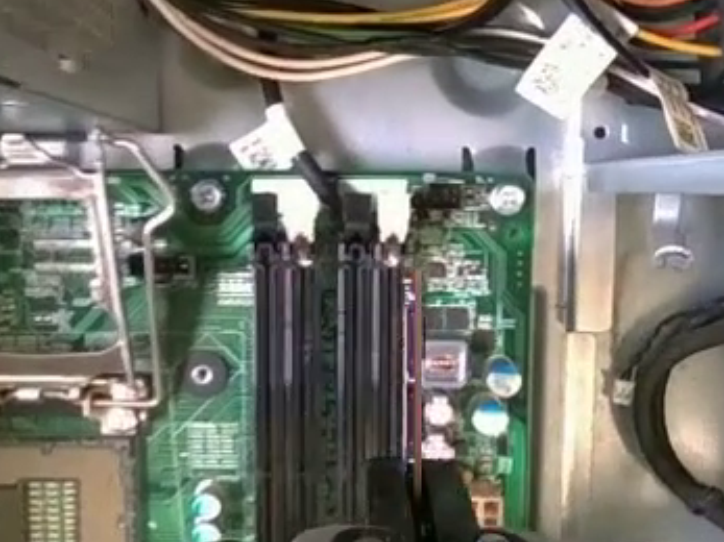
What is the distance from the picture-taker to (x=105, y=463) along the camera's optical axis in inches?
7.92

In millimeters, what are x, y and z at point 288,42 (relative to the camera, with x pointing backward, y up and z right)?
(-194, 54, -17)

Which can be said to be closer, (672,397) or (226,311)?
(226,311)

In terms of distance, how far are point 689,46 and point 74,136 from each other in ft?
0.42

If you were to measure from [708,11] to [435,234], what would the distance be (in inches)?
3.06

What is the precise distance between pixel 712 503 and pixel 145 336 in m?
0.15

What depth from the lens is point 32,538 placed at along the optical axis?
0.666 ft

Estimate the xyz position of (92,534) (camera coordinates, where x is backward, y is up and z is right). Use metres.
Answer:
(-0.203, -0.065, -0.066)

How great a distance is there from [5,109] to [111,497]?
4.14 inches

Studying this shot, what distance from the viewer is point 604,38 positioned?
0.16 meters

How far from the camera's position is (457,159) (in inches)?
8.15

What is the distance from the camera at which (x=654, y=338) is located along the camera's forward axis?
21.5 centimetres

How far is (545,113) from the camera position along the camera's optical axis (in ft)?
0.68

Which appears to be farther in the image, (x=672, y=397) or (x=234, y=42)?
(x=672, y=397)

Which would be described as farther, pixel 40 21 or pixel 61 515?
pixel 61 515

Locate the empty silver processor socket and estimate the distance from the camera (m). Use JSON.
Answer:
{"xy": [23, 292], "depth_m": 0.197}

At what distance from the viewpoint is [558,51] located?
0.17 meters

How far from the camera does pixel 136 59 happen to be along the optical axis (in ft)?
0.59
